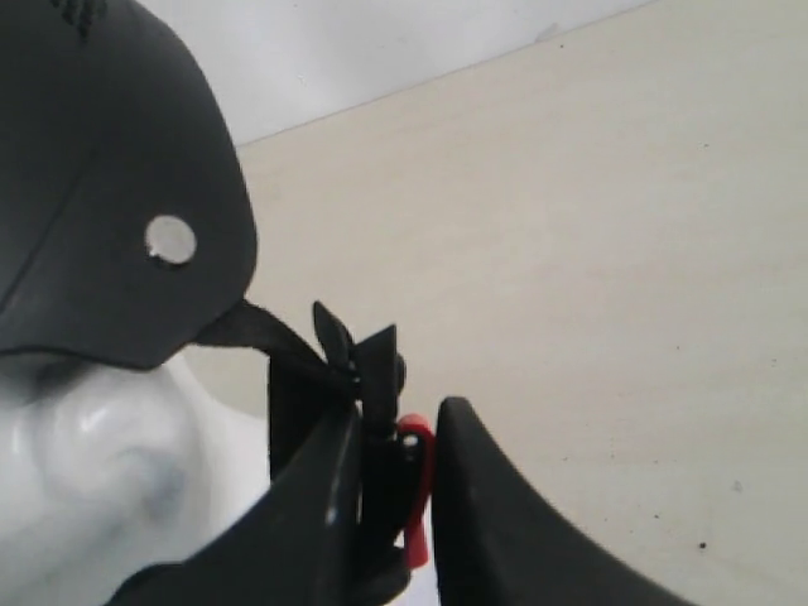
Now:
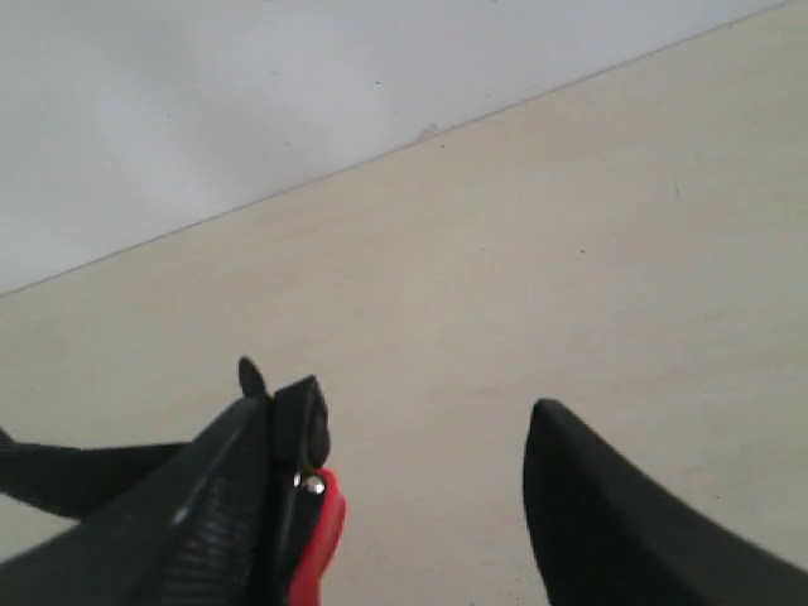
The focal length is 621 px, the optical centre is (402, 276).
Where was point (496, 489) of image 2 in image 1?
[588, 360]
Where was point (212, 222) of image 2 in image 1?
[312, 126]
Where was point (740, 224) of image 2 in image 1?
out of view
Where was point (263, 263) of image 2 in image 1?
[361, 162]
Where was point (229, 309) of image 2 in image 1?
[327, 203]
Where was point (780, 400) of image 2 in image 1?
out of view
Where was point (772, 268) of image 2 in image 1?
out of view
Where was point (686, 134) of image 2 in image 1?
out of view
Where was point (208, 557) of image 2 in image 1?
on the gripper
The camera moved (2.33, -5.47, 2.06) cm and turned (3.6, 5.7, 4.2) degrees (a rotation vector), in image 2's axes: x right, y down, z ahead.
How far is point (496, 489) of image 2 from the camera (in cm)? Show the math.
Same point in image 1: (588, 360)
Lens distortion: small
Without the rotation = (588, 360) rotated by (-3.6, -5.7, -4.2) degrees = (531, 386)
Parallax in y = 386 - 489 = -103 px
Pixels from centre = 386 - 276 = 110 px
Depth = (focal length × move down - pixels from centre × move ahead) / parallax = (621 × (-5.47) - 110 × 2.06) / (-103) = (-3396.87 - 226.6) / (-103) = -3623.47 / (-103) = 35.2 cm
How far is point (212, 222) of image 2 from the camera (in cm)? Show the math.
Same point in image 1: (312, 126)
Lens distortion: small
Without the rotation = (312, 126) rotated by (-3.6, -5.7, -4.2) degrees = (240, 173)
Parallax in y = 173 - 222 = -49 px
Pixels from centre = 173 - 276 = -103 px
Depth = (focal length × move down - pixels from centre × move ahead) / parallax = (621 × (-5.47) - (-103) × 2.06) / (-49) = (-3396.87 - (-212.18)) / (-49) = -3184.69 / (-49) = 65.0 cm
